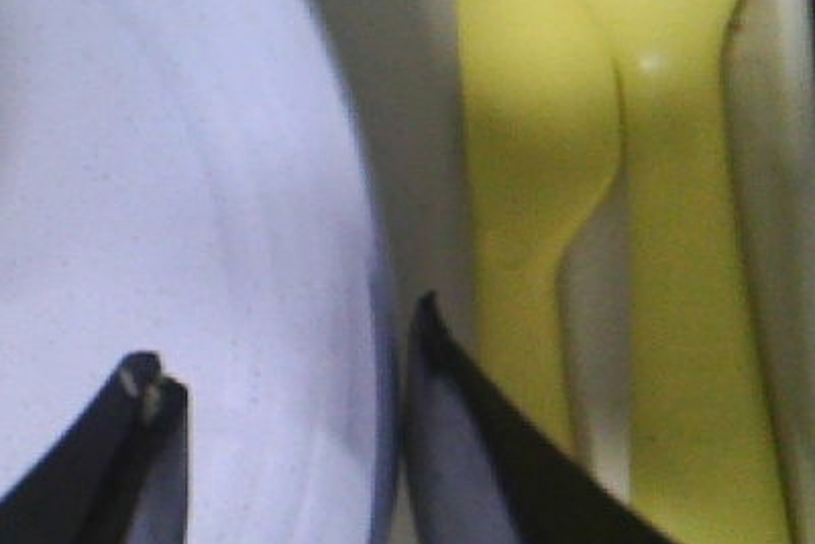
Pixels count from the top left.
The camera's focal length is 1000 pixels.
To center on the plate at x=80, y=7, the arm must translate left.
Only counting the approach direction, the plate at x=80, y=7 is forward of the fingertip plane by 72mm.
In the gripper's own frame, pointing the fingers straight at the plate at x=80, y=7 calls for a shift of 36mm to the left and 33mm up.
